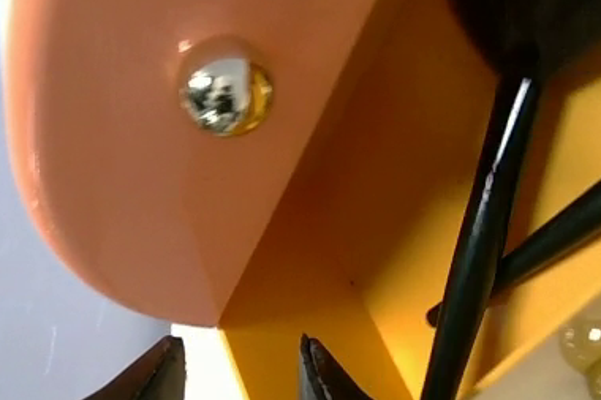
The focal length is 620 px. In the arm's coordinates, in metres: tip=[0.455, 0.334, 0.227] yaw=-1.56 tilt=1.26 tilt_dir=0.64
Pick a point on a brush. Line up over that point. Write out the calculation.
Brush: pixel (481, 258)
Where the gripper would land: (533, 335)
Gap right in the picture ≈ -0.002 m
Gap up in the picture ≈ 0.025 m
Picture right, in the arm's axes = (cos(yaw), sin(yaw)) = (cos(-1.56), sin(-1.56)) = (0.011, -1.000)
Picture up, in the arm's axes = (-sin(yaw), cos(yaw)) = (1.000, 0.011)
Move = gap right * picture right + gap up * picture up = -0.002 * (0.011, -1.000) + 0.025 * (1.000, 0.011) = (0.025, 0.002) m
Target = tip + move = (0.455, 0.334) + (0.025, 0.002) = (0.480, 0.336) m
Distance to move = sqrt(0.025^2 + 0.002^2) = 0.025 m
Lined up before moving (within 0.02 m)? 0.025 >= 0.02, so no
